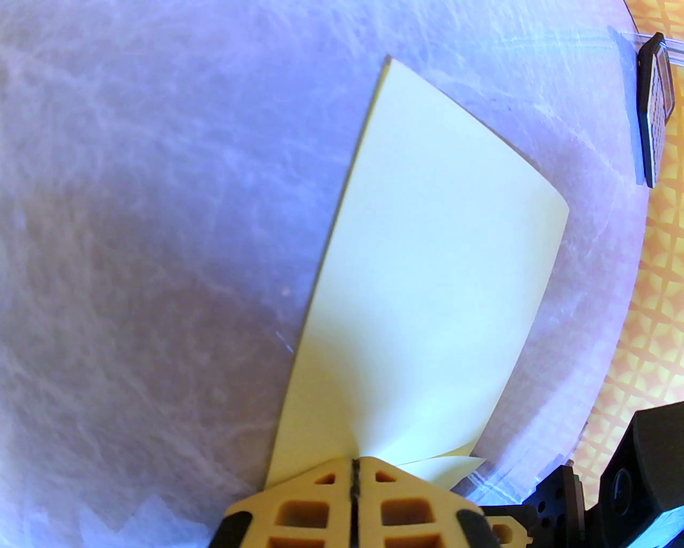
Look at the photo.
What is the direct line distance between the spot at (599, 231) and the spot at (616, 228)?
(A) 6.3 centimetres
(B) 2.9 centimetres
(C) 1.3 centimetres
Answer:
A
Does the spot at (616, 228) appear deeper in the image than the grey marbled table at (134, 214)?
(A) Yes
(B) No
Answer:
A
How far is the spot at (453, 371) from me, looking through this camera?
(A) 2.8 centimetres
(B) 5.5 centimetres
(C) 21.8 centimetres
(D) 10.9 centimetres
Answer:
D
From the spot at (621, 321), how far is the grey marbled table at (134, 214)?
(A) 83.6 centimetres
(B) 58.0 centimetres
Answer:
B
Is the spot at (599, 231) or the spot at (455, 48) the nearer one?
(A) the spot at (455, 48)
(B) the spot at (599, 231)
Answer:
A
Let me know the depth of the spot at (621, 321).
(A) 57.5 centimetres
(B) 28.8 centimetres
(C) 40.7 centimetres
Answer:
C
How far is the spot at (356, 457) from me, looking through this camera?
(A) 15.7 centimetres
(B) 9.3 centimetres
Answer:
B
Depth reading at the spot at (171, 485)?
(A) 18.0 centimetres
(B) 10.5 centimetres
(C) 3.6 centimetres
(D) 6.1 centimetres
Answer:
D
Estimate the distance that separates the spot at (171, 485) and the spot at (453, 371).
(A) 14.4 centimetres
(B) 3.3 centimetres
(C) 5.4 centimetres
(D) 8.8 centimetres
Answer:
D
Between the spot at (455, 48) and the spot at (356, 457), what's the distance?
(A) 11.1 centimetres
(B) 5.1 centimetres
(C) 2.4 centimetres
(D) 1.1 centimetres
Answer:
A
